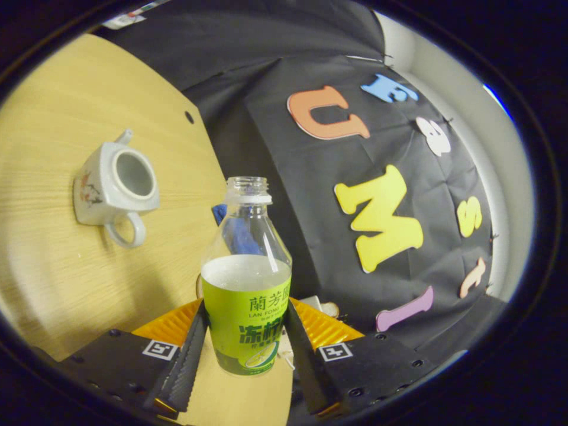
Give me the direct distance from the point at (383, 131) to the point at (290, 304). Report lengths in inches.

34.7in.

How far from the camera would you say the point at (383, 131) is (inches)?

27.8in.

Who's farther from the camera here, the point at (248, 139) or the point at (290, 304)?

The point at (248, 139).

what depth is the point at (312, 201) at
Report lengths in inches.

25.4in.

